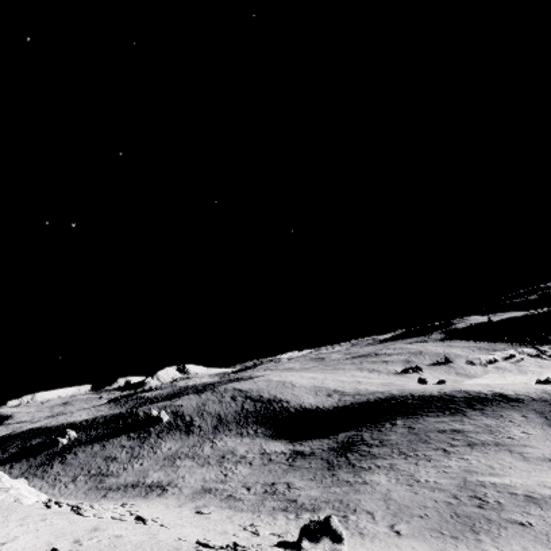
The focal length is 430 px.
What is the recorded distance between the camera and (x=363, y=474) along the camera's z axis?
158 ft

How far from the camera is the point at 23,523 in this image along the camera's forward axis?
2210 cm

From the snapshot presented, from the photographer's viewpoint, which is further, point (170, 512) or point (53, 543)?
point (170, 512)

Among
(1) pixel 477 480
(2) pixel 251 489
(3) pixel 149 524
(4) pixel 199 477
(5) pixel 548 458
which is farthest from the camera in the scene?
(4) pixel 199 477

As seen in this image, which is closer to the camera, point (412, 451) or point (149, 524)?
point (149, 524)

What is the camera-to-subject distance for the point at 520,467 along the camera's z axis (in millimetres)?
43004

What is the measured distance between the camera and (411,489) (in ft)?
129

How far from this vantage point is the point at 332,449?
215ft

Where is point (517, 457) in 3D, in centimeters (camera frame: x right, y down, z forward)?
(2587, 1994, 4672)

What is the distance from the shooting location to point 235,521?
35.4 meters

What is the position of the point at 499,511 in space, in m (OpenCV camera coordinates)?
(16.41, 17.66, 31.53)

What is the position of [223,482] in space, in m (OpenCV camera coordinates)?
(-7.51, 29.88, 58.10)

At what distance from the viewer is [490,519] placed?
30.3 metres

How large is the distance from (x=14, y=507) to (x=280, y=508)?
80.6ft

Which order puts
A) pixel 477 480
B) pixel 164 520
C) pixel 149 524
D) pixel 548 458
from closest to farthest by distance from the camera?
pixel 149 524
pixel 164 520
pixel 477 480
pixel 548 458

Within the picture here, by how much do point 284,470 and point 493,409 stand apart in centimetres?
3383

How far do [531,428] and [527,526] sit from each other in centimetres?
3318

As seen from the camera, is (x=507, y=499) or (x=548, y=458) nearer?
(x=507, y=499)

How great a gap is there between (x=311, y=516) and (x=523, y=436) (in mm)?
32657

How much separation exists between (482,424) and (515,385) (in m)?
24.1

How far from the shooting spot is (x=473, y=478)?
133ft

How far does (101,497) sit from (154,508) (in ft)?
65.8

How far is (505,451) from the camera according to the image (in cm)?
4907
